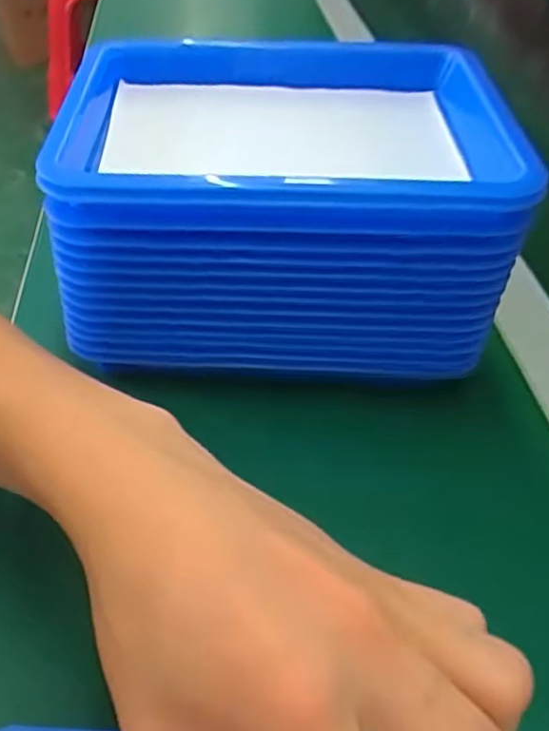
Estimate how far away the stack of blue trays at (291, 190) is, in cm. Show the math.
Edge pixels: (34, 177), (548, 184)
Physical size ~ 28.4 cm
Apparent size = sqrt((548 - 34)**2 + (184 - 177)**2) = 514 px
Focal length ~ 700 px
Depth = focal length * physical size / apparent size = 700 * 28.4 / 514 = 38.7 cm
